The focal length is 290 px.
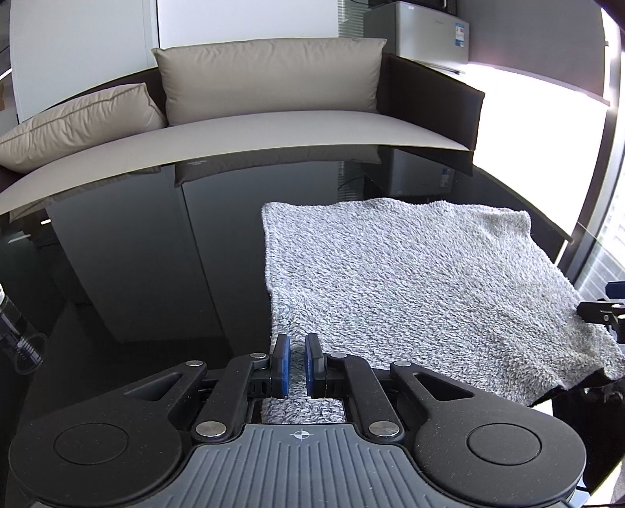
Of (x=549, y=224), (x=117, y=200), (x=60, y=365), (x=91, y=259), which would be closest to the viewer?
(x=60, y=365)

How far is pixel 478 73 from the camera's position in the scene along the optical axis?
1.215 m

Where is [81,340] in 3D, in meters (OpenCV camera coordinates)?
(-0.189, 0.067, 0.179)

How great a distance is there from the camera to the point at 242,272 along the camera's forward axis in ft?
0.800

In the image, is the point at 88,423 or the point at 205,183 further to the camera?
the point at 205,183

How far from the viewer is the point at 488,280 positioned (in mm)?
227

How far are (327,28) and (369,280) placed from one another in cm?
153.9

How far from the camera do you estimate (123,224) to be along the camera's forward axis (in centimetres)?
32.8

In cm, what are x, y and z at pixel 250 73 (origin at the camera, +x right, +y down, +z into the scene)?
(-24.2, -73.7, 101.6)

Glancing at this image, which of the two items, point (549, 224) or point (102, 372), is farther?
point (549, 224)

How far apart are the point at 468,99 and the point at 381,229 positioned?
0.801 m

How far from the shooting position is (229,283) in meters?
0.233

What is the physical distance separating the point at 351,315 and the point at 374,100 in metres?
1.286

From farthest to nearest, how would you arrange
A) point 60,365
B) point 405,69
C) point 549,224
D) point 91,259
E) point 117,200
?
point 405,69 → point 117,200 → point 549,224 → point 91,259 → point 60,365

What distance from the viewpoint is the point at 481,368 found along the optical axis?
15.8cm

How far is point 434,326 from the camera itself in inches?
7.46

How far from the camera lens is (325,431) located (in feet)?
0.190

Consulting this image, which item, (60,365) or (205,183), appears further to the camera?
(205,183)

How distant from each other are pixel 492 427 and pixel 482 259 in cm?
23.3

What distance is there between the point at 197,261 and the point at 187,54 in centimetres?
116.3

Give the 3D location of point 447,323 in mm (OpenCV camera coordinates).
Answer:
(97, 48, 191)

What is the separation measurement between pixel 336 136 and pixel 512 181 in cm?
45.9

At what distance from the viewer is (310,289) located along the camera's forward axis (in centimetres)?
22.1
